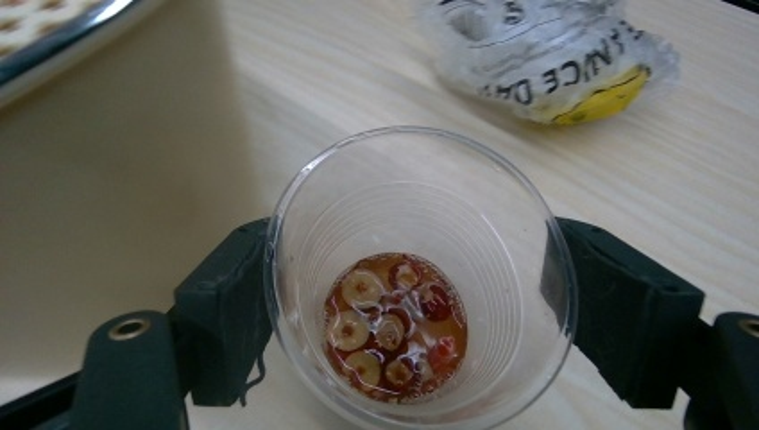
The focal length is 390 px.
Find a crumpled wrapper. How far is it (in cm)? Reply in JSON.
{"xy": [546, 58], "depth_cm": 18.6}
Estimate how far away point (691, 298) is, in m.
0.066
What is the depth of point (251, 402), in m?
0.154
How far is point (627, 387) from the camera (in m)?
0.073
